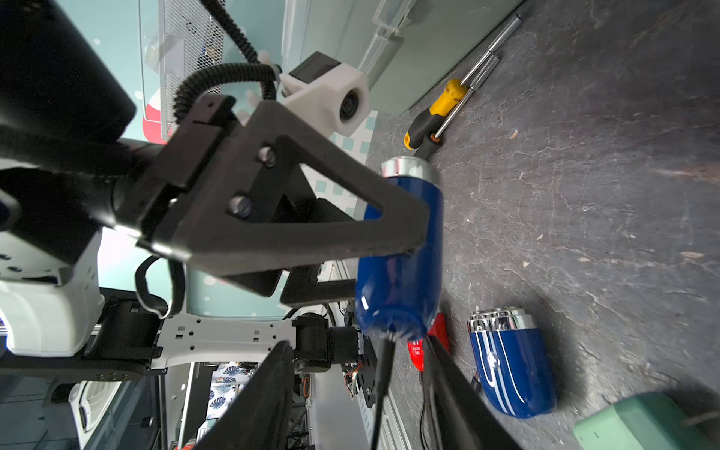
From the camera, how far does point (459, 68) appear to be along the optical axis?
1.048 feet

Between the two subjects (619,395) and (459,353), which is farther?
(459,353)

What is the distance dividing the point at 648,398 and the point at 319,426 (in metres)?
0.835

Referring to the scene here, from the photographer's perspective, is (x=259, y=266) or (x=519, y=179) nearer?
(x=259, y=266)

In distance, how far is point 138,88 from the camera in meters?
0.521

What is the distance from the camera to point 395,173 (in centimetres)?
10.7

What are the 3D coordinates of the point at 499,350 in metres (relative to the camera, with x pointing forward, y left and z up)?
(0.192, -0.112, -0.095)

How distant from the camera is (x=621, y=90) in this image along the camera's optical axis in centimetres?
16.7

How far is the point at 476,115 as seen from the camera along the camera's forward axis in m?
0.289

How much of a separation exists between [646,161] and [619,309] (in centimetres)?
8.6

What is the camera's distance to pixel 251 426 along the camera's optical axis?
6.2 centimetres

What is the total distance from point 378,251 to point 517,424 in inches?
8.84

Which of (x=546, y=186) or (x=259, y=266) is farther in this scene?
(x=546, y=186)

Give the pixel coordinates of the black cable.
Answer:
[383, 374]

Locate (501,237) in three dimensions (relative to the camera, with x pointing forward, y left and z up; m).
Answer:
(0.239, -0.141, -0.018)

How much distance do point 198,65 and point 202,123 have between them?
1.367 ft

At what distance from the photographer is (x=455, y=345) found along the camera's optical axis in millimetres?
280

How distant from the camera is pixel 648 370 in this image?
142mm

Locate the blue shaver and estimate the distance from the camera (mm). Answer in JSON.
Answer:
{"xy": [405, 297], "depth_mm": 91}
